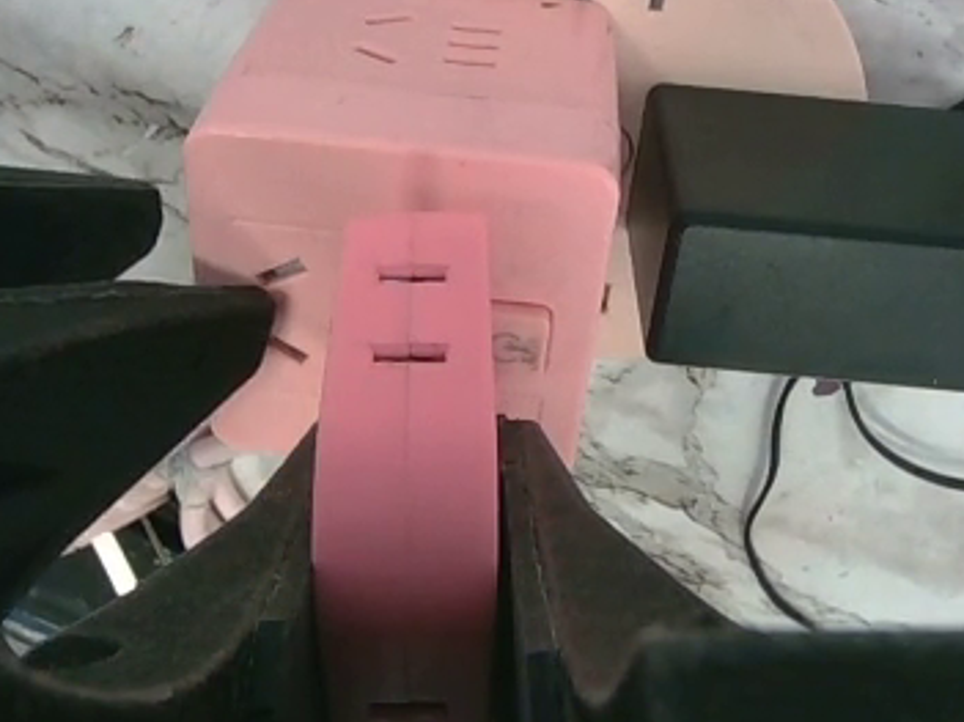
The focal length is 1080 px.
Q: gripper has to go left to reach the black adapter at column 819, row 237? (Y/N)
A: N
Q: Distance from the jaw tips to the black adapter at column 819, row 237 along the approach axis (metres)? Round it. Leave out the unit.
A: 0.03
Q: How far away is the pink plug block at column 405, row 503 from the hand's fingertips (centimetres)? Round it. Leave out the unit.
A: 5
